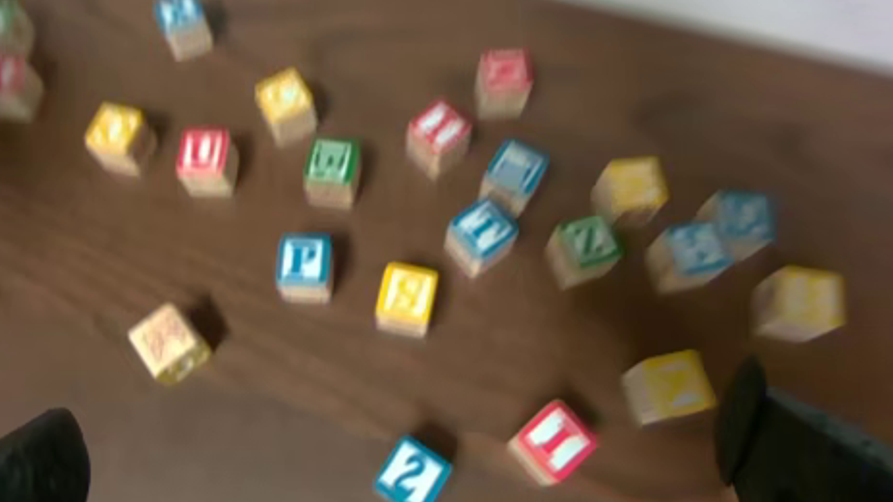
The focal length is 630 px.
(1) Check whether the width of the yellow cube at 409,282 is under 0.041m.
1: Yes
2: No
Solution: 1
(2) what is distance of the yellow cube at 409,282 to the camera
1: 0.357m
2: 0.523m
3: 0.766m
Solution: 1
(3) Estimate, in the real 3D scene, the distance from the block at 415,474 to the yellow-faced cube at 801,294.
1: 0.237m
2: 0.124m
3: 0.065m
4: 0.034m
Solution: 1
